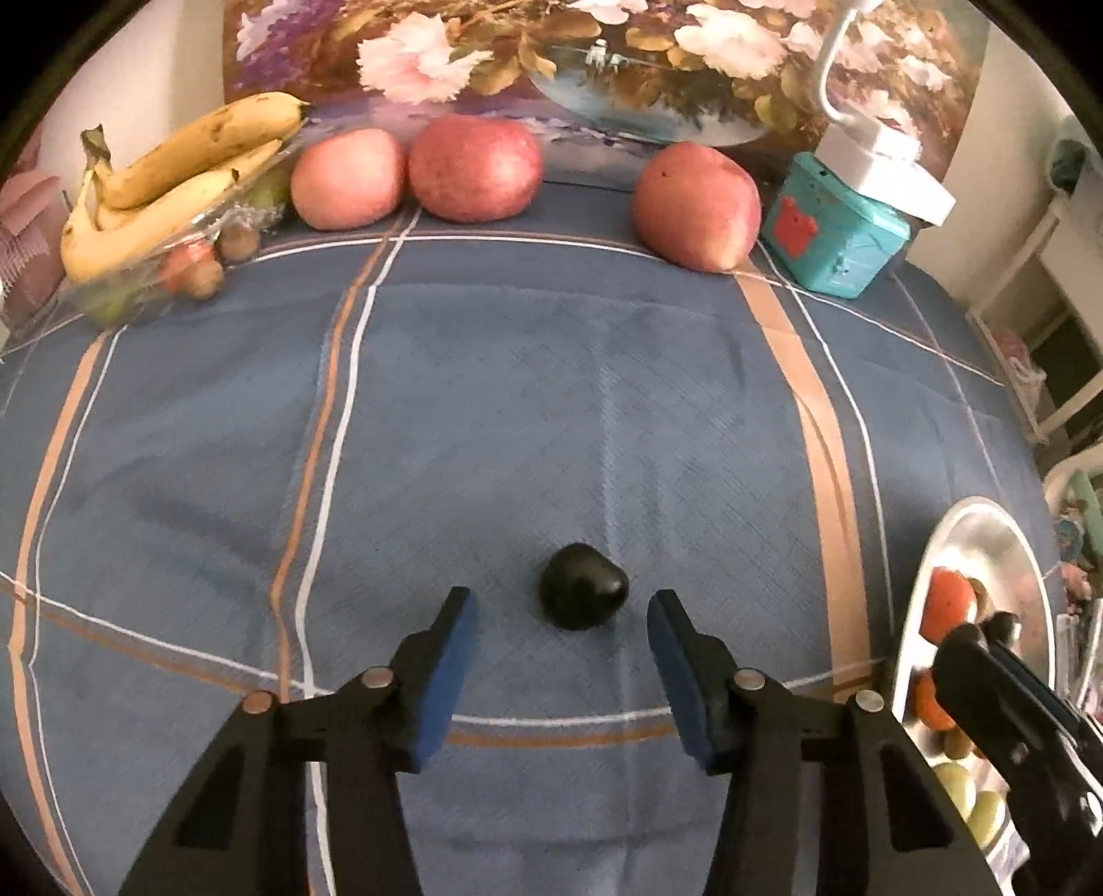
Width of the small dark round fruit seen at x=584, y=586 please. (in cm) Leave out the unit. 2.4
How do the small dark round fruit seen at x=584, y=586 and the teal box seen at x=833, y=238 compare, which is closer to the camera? small dark round fruit
